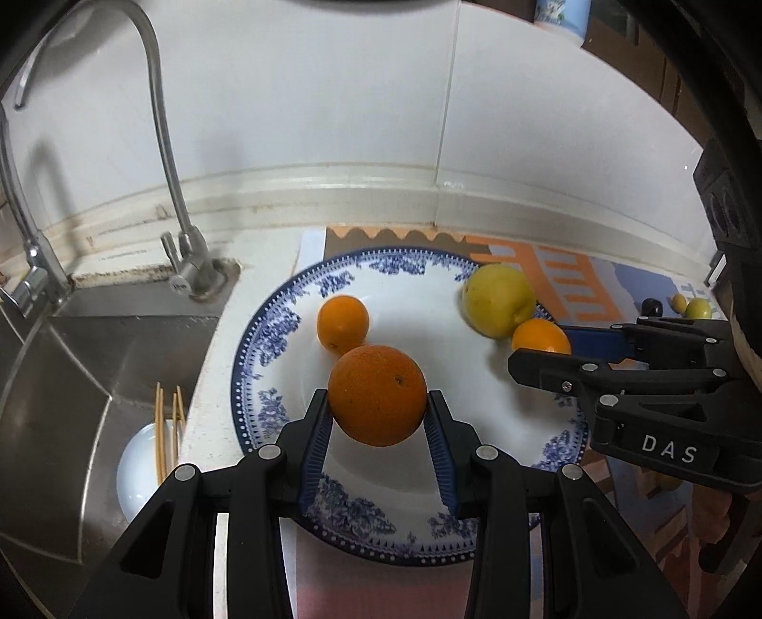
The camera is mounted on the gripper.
Question: To be placed on the tap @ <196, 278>, does the large orange @ <376, 387> have to go down or up in the frame?
Answer: up

Question: Relative to the tap, is the large orange @ <376, 387> farther from or closer to the camera?
Answer: closer

Question: If the robot picked up the tap, which horizontal direction would it need to carry it to reach the large orange @ <376, 387>?
Answer: right

Question: In terms of the image's left and right, which way does the blue-and-white plate @ <376, 506> go to reach the tap?
Answer: left

